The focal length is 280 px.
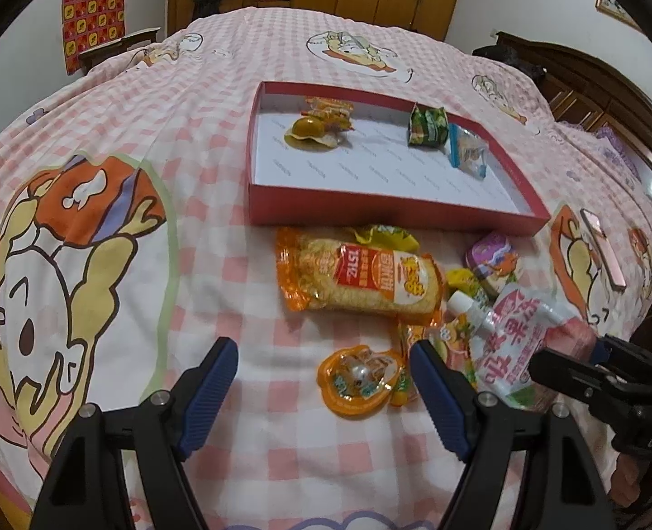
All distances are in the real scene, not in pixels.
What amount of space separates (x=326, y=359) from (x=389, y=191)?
0.14 meters

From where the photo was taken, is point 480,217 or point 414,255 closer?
point 414,255

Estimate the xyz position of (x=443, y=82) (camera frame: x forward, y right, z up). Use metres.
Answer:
(0.606, 0.334, 0.517)

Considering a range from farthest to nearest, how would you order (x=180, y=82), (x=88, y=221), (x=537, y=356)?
(x=180, y=82)
(x=88, y=221)
(x=537, y=356)

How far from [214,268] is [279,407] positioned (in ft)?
0.28

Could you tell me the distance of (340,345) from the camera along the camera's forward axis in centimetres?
15.0

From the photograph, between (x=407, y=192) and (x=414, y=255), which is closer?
(x=414, y=255)

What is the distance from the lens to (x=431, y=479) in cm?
10.4

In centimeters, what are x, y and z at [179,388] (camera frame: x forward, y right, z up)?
(7.5, -4.8, -4.0)

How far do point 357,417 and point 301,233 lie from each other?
11.1 cm

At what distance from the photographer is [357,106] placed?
27.1cm

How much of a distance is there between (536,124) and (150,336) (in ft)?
3.90

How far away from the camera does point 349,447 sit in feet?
0.38

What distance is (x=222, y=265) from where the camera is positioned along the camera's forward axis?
15.7 cm

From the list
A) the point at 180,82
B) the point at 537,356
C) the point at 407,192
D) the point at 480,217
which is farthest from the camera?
the point at 180,82

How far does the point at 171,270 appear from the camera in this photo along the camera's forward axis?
148 millimetres

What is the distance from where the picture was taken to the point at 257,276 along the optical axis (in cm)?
15.9

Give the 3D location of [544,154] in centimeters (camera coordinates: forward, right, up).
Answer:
(48.1, 53.5, 27.3)

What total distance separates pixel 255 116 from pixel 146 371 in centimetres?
21.5

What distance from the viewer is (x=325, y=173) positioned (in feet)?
0.69

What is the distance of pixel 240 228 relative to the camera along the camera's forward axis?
170 mm

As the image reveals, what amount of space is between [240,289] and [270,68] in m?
0.42

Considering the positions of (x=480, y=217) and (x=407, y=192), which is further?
(x=407, y=192)
